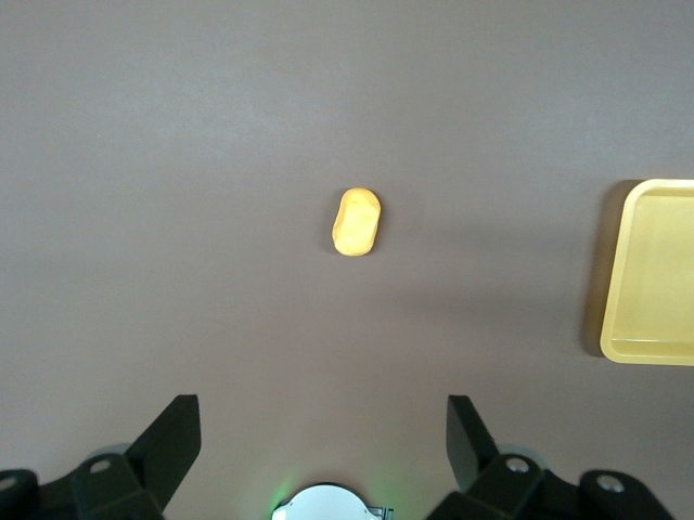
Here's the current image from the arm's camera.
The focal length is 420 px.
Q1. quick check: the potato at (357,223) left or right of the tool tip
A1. right

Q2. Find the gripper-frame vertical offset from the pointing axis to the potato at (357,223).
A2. up: 8.2 cm

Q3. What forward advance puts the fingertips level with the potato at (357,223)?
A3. 40.9 cm

